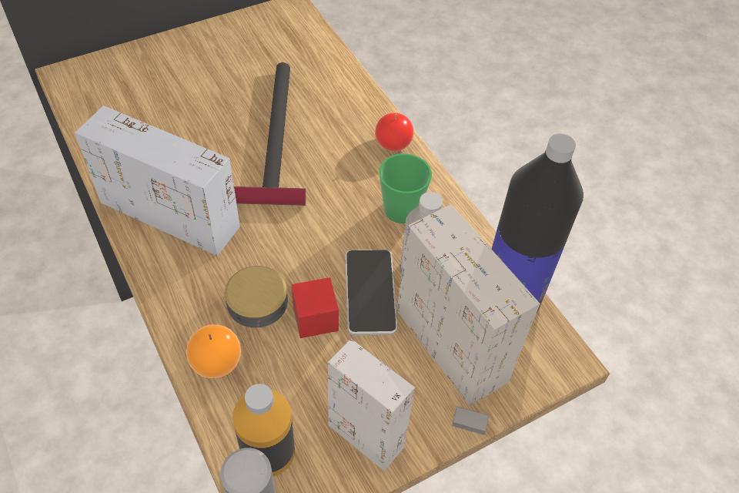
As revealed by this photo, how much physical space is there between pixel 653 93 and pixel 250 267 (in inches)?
73.35

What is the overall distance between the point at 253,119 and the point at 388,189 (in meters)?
0.32

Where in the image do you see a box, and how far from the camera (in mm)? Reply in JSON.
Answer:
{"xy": [368, 404], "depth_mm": 841}

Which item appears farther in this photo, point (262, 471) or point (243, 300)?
point (243, 300)

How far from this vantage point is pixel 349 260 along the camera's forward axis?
3.684 feet

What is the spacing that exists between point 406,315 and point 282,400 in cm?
25.2

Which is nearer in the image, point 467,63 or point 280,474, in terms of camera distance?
point 280,474

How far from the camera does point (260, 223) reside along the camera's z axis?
3.834 ft

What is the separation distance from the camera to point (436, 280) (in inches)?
36.29

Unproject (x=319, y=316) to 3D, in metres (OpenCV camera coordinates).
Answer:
(-0.066, 0.093, 1.020)

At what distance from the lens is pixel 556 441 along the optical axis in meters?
1.77

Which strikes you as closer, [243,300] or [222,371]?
[222,371]

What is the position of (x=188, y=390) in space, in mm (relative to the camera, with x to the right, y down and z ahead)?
(-234, 187, 999)

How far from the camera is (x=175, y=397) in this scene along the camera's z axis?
5.899 ft

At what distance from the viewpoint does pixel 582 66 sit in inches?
100.95

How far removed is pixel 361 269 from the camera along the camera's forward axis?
3.655 feet

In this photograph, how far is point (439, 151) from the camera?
2306mm

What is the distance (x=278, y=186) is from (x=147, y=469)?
843 millimetres

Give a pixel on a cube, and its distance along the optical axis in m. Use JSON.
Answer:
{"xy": [315, 307], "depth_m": 1.019}
